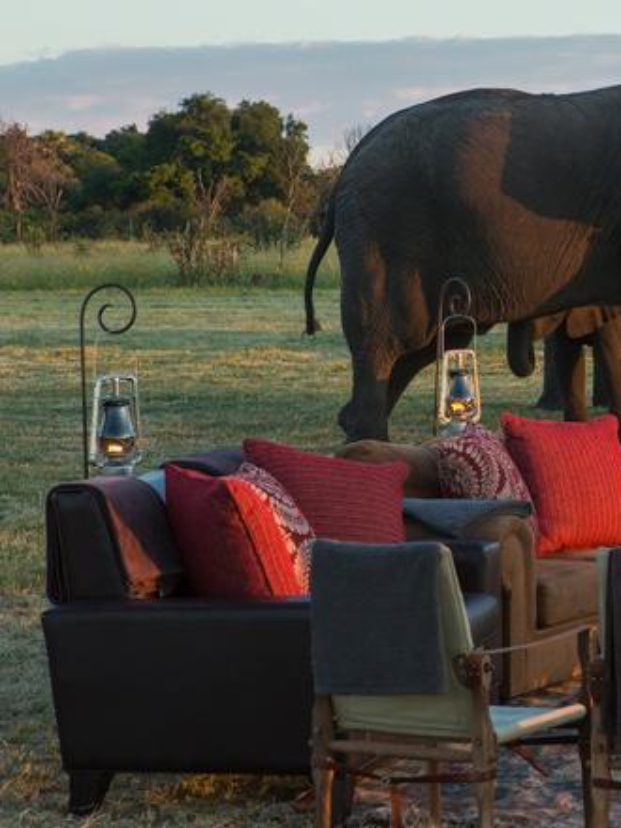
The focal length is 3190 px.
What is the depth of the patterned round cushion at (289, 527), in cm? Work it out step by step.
Endpoints: (237, 468), (308, 593)
Physical span: about 43.1 cm
Span in the image = sqrt((308 - 237)^2 + (593 - 468)^2) = 144 px
Depth = focal length * physical span / span in the image = 3190 * 43.1 / 144 = 954.8 cm
